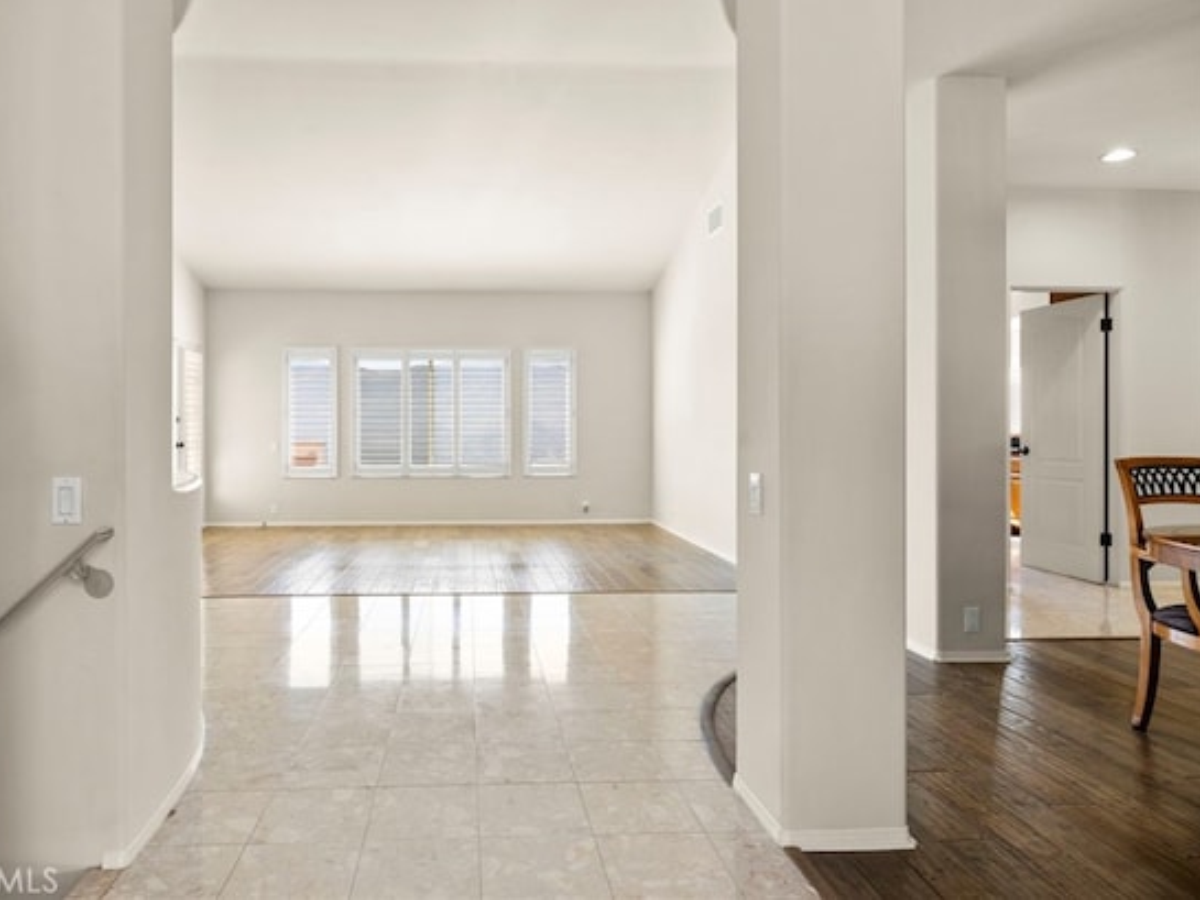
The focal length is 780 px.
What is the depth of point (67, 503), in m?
2.23
